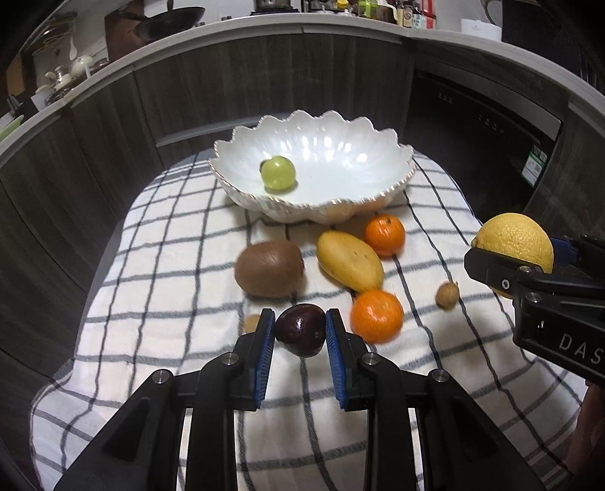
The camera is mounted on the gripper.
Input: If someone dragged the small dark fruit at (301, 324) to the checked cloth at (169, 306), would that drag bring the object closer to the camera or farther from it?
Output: farther
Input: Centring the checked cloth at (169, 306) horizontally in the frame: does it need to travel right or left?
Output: right
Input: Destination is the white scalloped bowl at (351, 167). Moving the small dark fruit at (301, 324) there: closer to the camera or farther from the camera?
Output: farther
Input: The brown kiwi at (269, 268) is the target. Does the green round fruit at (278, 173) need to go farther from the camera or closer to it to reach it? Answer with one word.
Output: closer
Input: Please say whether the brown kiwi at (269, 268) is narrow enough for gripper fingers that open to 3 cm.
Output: nope
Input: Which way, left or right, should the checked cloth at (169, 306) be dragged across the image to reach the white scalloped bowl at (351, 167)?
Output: right
